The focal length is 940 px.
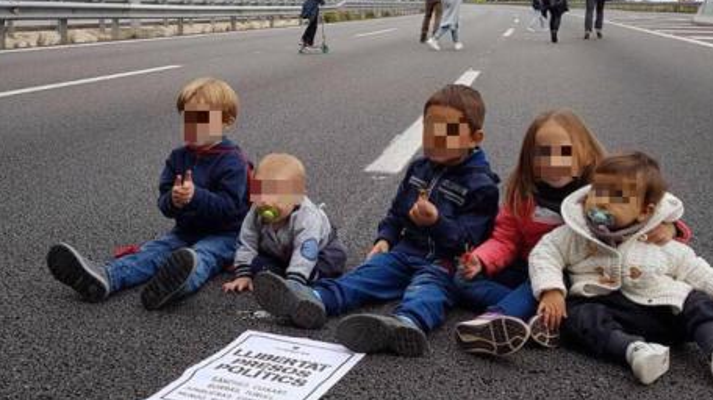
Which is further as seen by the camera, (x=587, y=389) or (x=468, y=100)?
(x=468, y=100)

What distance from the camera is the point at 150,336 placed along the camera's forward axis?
3.02 m

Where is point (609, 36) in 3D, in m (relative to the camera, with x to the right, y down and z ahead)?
(6.44, -4.17, 23.65)

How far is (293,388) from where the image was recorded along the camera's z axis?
2.60 metres

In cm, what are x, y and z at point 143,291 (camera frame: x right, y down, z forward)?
(-74, 32, 330)

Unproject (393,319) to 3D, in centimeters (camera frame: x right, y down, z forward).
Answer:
(11, 37, 290)

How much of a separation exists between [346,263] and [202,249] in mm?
573

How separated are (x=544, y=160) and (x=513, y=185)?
173 mm

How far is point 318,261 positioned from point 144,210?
4.62ft

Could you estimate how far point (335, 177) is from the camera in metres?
5.46

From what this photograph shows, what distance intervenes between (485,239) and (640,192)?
76 centimetres

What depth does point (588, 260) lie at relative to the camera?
10.1ft

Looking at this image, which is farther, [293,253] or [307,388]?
[293,253]

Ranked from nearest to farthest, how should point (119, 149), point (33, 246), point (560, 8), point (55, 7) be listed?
point (33, 246) < point (119, 149) < point (55, 7) < point (560, 8)

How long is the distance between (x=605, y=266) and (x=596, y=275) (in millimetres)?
49

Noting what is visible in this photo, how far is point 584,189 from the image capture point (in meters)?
3.13

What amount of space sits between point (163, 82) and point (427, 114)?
25.6 feet

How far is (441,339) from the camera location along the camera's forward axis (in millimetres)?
3053

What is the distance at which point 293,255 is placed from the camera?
11.4 ft

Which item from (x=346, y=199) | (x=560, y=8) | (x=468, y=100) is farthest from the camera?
(x=560, y=8)

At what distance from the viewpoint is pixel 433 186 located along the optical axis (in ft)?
11.7

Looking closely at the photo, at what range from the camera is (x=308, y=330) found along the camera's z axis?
3.14 metres

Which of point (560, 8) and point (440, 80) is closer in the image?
point (440, 80)
